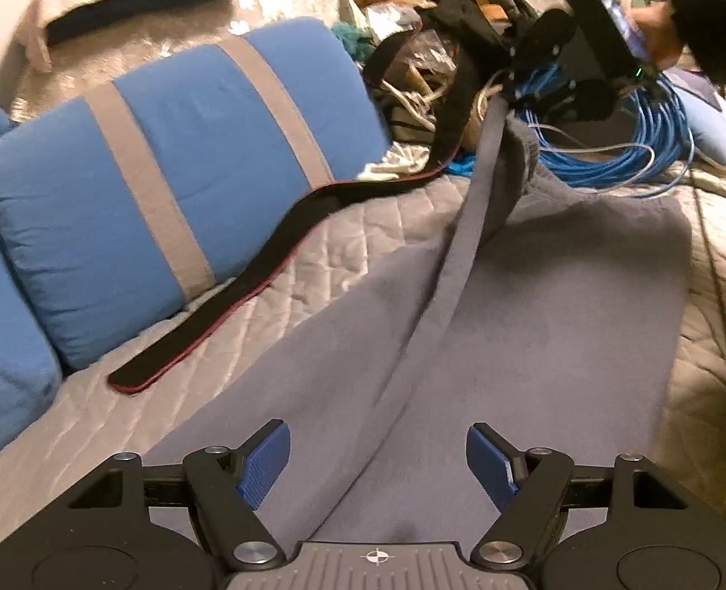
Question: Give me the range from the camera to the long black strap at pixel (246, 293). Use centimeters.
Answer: 44.5 centimeters

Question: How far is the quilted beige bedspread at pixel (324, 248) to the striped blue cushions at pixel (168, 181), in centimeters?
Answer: 20.8 centimeters

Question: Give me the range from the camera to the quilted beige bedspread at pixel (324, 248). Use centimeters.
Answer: 46.8 centimeters

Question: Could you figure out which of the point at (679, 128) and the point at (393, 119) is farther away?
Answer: the point at (393, 119)

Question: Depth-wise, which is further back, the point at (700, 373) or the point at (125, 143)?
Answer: the point at (125, 143)

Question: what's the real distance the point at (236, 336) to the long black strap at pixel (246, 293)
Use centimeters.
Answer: 6.8 centimeters

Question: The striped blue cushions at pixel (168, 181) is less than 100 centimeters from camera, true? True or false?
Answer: true

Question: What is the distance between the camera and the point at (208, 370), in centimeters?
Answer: 35.4 centimeters

